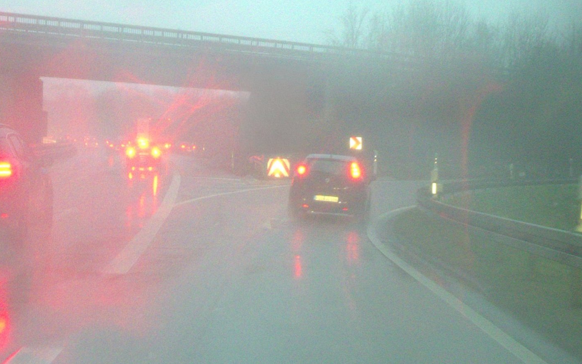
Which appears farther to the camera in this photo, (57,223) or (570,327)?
(57,223)

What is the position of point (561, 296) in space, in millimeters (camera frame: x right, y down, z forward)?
(2457, 1039, 12904)

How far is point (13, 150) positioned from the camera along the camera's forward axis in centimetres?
1743

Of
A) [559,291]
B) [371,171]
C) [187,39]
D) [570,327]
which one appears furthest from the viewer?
[187,39]

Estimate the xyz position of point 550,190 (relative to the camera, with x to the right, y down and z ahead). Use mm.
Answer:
(2349, 71, 12830)

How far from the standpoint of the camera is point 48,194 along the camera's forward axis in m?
17.5

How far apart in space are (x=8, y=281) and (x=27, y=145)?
1.71 metres

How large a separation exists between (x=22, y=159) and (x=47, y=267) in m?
1.35

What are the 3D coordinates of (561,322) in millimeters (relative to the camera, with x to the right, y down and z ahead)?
(2416, 1250, 12689)

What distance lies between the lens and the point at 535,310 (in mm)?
13053

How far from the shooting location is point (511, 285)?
15.0 metres

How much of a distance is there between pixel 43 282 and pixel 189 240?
34.2 m

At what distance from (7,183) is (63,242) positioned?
3.26 feet

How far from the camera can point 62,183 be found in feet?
57.4

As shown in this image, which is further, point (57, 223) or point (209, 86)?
point (209, 86)

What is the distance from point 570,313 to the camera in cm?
1293

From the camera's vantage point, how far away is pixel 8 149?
17287 millimetres

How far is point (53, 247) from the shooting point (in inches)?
683

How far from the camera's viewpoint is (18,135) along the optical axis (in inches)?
677

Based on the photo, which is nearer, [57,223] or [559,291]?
[559,291]

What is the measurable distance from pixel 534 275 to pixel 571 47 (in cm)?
353

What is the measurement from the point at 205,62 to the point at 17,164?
58.0m

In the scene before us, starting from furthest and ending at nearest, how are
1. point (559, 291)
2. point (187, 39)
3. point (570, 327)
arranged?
point (187, 39) > point (559, 291) > point (570, 327)
